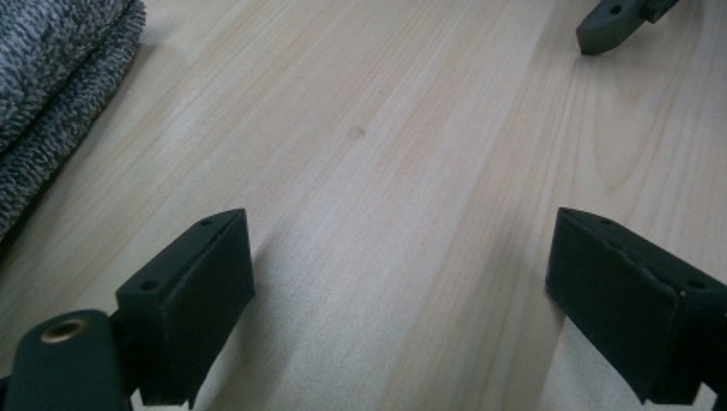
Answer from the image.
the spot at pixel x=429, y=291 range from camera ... 4 in
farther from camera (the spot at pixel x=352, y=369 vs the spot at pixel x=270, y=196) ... the spot at pixel x=270, y=196
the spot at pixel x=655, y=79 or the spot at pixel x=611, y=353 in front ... the spot at pixel x=611, y=353
